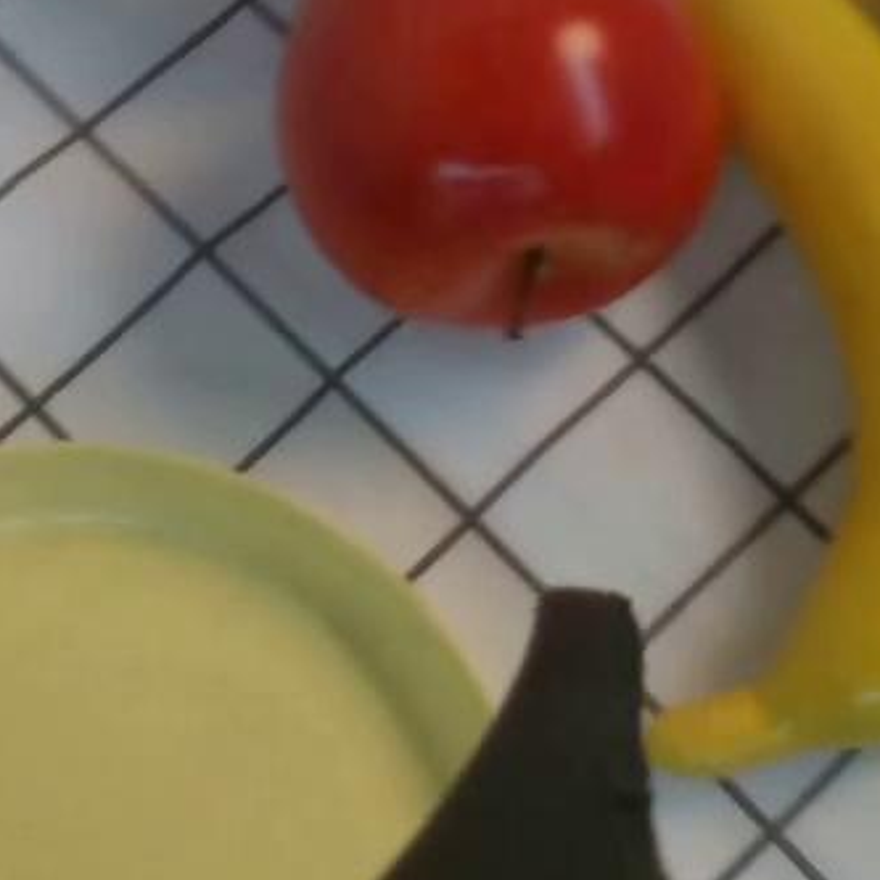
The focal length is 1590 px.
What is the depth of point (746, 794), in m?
0.293
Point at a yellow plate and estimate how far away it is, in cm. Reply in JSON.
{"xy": [43, 717], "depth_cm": 30.8}
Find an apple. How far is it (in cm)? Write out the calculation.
Position in the image: (503, 101)
Opposite edges: (288, 173), (696, 37)
Size in the image = √((696 - 288)² + (173 - 37)²) = 430 px
Real size ≈ 7.5 cm
Depth = focal length · real size / size in the image = 1590 · 7.5 / 430 = 27.7 cm
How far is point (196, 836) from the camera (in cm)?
29.9
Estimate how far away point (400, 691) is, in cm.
30.2
